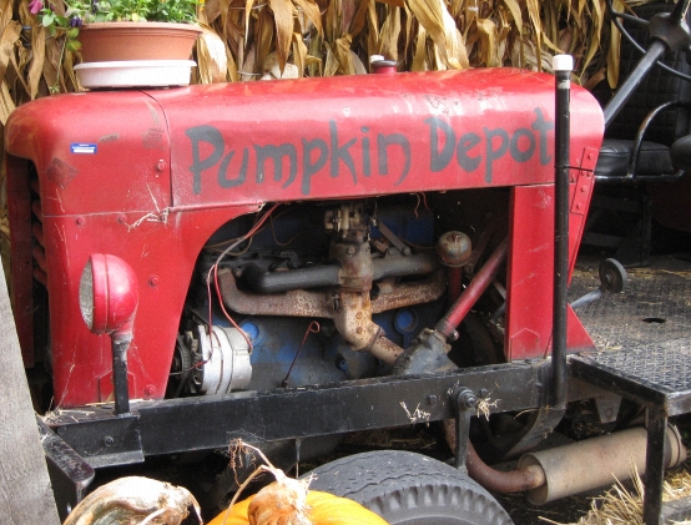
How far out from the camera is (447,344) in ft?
8.16

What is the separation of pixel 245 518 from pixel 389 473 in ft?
1.50

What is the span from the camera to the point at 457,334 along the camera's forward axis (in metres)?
2.50

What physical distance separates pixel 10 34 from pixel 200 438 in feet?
7.78

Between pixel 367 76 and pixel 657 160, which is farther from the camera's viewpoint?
pixel 657 160

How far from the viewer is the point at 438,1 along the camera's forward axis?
3.80 meters

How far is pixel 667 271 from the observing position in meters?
3.72

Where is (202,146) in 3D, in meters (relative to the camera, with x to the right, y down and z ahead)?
(-0.35, -0.28, 2.14)

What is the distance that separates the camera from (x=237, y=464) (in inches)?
90.2

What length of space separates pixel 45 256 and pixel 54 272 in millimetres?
129

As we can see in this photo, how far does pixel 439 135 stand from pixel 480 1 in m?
2.42

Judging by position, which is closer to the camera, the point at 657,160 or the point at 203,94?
the point at 203,94

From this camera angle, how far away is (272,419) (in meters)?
2.18

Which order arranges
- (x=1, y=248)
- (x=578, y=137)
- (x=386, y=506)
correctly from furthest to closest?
(x=1, y=248), (x=578, y=137), (x=386, y=506)

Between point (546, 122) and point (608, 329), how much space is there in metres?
0.82

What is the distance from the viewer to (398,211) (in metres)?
2.59

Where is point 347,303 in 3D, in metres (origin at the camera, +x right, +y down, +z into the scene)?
(0.01, 0.12, 2.47)

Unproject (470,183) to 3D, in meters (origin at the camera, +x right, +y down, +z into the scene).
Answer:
(0.34, -0.21, 2.34)

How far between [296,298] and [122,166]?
0.65m

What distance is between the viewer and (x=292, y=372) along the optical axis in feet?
8.53

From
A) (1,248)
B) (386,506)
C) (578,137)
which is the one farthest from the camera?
(1,248)

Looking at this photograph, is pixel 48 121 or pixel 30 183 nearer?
pixel 48 121

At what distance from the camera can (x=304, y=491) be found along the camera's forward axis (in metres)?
1.50
